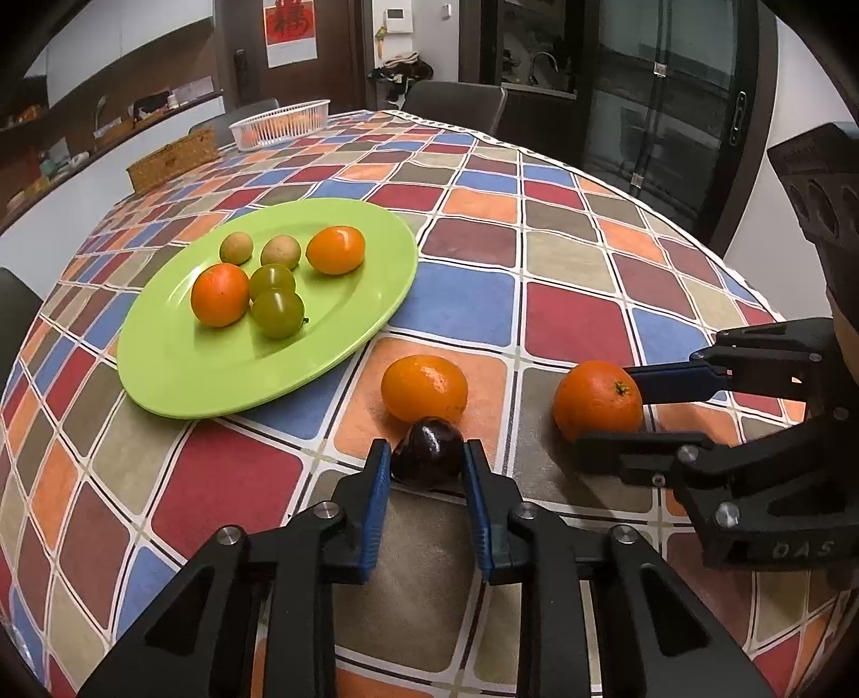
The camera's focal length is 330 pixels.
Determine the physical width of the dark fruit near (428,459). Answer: Side to side, the width of the dark fruit near (428,459) is about 2.5 centimeters.
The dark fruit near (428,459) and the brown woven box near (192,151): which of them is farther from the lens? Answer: Between the dark fruit near (428,459) and the brown woven box near (192,151), the object deeper in the scene is the brown woven box.
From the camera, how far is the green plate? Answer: The green plate sits 14.8 centimeters from the camera.
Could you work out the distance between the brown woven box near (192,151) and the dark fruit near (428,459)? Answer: The dark fruit near (428,459) lies at a distance from the brown woven box near (192,151) of about 90.9 centimeters.
